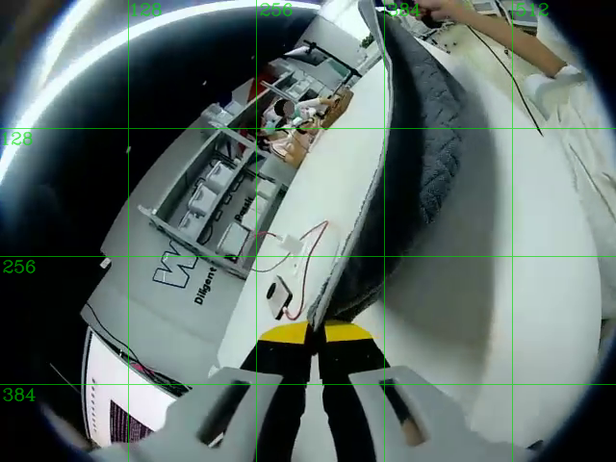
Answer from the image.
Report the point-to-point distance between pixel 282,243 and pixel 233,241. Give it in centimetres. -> 194 cm
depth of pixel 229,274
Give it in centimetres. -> 251 cm
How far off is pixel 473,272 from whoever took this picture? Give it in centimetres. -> 15 cm
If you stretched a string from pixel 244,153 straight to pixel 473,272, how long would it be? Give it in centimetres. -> 340 cm
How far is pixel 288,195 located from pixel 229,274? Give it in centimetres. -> 181 cm
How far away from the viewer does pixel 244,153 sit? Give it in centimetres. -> 303 cm
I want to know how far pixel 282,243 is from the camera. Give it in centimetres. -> 55 cm
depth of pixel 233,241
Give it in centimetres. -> 230 cm
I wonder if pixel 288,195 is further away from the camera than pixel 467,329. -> yep
